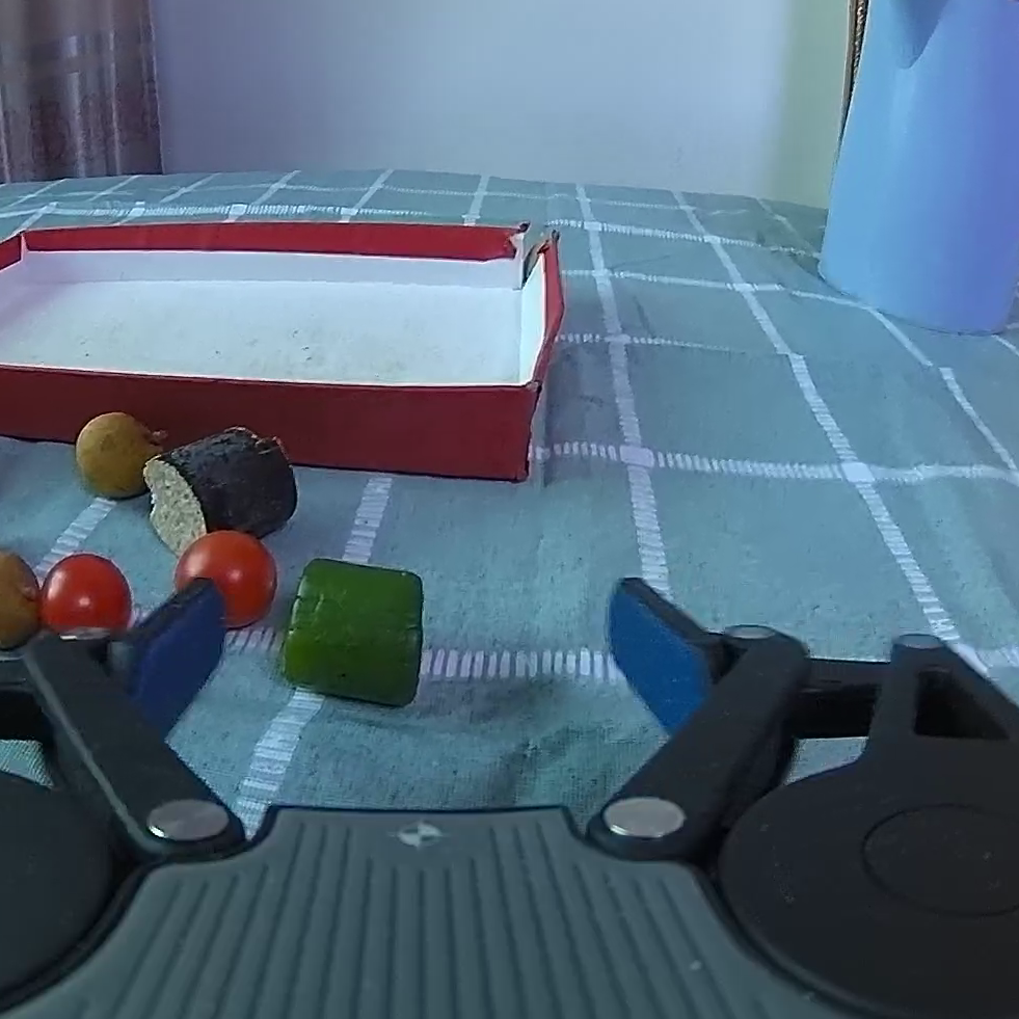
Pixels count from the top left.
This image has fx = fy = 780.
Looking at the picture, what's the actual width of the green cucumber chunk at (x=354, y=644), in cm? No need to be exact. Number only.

3

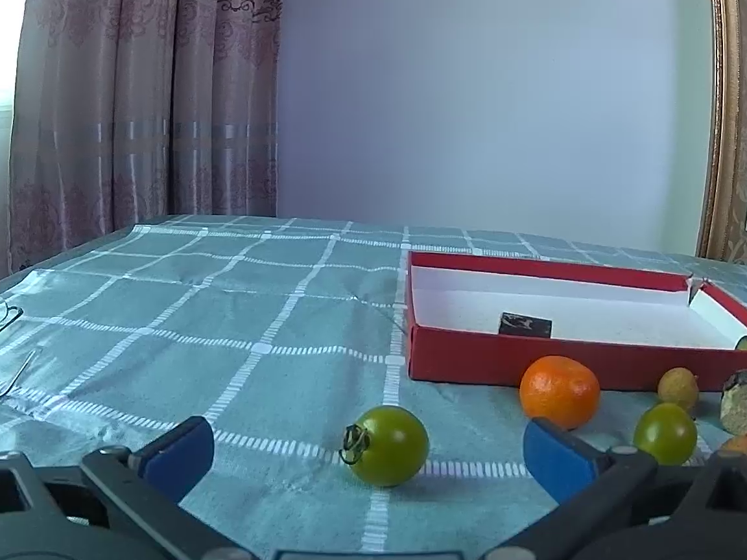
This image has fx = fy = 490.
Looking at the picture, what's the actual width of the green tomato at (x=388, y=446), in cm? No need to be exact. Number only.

3

